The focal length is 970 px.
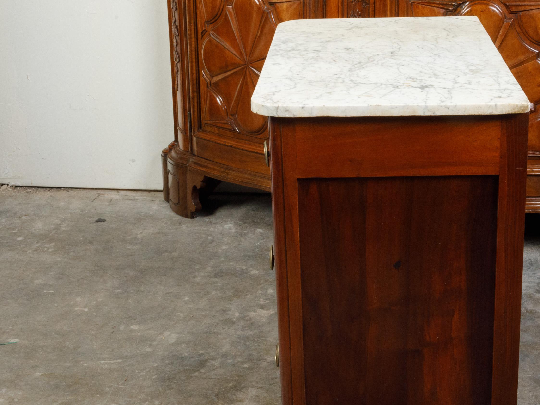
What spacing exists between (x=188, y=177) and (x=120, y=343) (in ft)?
3.30

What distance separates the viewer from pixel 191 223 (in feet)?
12.0

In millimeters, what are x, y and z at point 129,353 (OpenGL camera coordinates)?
(-389, -421, -2717)

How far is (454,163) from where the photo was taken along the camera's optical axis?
168cm

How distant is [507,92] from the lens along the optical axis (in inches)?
65.0

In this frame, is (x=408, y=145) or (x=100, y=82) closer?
(x=408, y=145)

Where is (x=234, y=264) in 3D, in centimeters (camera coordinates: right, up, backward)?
(-12, -21, -328)

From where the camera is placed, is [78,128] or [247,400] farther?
[78,128]

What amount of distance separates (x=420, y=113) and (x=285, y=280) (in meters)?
0.41

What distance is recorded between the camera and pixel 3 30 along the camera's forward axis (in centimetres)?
391

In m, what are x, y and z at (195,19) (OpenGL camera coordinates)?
(-0.25, 0.63, -3.41)

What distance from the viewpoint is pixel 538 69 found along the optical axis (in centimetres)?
304

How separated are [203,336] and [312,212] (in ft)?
3.75

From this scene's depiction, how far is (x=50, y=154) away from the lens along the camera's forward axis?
405 centimetres

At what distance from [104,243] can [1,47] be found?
983 millimetres

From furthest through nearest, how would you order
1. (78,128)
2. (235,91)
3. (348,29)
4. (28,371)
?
(78,128) → (235,91) → (28,371) → (348,29)

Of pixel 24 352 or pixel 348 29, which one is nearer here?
pixel 348 29

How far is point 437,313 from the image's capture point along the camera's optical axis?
1807 millimetres

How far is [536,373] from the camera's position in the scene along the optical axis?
8.23ft

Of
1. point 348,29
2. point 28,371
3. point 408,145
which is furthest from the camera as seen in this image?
point 28,371

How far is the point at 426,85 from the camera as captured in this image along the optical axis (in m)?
1.71

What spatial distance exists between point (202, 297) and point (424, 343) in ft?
4.31

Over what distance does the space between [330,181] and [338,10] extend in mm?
1491
